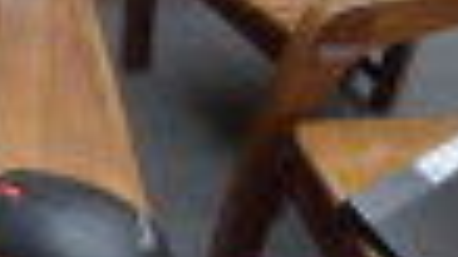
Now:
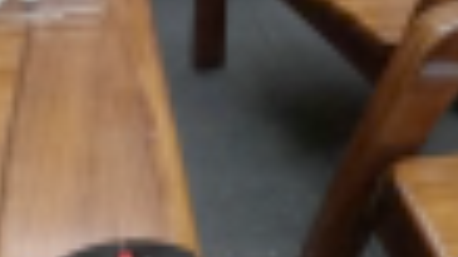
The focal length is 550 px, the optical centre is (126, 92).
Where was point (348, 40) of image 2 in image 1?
[261, 33]
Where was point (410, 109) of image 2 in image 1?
[307, 79]
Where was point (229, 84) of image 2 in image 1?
[155, 83]
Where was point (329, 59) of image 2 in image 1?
[247, 56]
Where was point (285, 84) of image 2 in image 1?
[209, 83]
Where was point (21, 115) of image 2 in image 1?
out of view
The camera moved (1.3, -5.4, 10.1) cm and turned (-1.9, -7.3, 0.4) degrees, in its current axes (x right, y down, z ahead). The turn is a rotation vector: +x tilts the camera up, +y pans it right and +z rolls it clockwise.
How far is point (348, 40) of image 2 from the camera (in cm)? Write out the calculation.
Match in image 1: (261, 33)
Lens distortion: too large to triangulate
Depth ≈ 75.6 cm
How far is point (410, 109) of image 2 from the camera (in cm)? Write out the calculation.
Match in image 1: (307, 79)
Lens distortion: too large to triangulate
Depth ≈ 47.8 cm
